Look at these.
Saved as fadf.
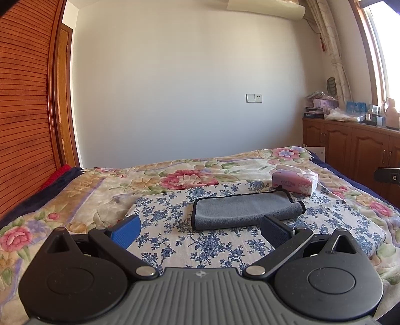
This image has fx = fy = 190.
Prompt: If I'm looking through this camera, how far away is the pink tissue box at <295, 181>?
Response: About 0.56 m.

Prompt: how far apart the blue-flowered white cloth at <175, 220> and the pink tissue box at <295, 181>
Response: About 0.40 m.

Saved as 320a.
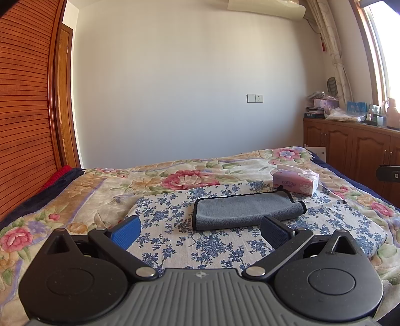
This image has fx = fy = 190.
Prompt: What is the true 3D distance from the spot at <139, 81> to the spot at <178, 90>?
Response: About 0.41 m.

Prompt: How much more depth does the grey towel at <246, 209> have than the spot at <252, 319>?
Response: About 0.45 m.

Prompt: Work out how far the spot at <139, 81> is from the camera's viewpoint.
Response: About 1.58 m.

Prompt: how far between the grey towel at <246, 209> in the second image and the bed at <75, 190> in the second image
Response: About 0.69 m.

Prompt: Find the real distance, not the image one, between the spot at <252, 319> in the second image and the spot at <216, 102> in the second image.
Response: About 1.82 m.

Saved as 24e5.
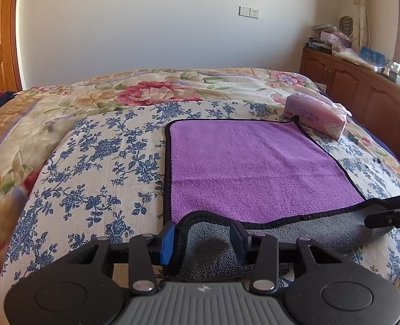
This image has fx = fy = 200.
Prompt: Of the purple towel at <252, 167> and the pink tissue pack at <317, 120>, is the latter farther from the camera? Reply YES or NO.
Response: YES.

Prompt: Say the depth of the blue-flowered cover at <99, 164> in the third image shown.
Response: About 0.27 m.

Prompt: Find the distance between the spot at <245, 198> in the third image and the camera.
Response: About 0.23 m.

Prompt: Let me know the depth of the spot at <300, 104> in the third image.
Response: About 0.42 m.

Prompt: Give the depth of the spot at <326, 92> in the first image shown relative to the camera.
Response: About 1.69 m.

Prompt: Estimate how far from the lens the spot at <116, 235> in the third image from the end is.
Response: About 0.10 m.

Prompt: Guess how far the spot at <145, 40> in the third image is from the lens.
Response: About 1.29 m.

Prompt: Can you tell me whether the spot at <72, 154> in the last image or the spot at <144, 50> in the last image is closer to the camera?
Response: The spot at <72, 154> in the last image.

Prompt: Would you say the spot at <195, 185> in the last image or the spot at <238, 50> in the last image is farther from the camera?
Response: The spot at <238, 50> in the last image.

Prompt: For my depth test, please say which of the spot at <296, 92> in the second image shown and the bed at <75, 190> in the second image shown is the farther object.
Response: The spot at <296, 92> in the second image shown.

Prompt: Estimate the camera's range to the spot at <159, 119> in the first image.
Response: About 1.72 m.

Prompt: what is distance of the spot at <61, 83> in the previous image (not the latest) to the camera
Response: About 1.30 m.

